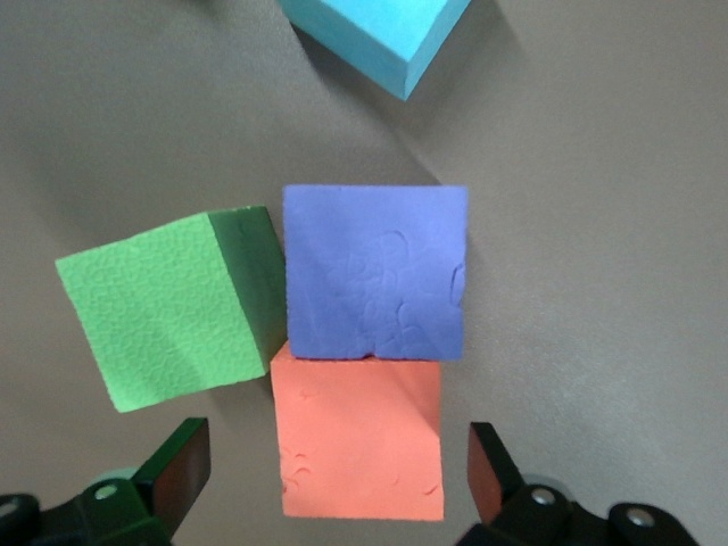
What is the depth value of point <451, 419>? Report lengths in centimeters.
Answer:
The depth is 21.5 cm.
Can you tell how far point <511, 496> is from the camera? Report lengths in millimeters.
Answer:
Depth: 111 mm.
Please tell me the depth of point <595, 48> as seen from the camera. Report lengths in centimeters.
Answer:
It's roughly 18.1 cm from the lens.
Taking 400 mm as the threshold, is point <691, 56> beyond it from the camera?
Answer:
Nope
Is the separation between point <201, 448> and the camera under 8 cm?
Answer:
Nope
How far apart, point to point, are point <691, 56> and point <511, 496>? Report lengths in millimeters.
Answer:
It comes to 188 mm.
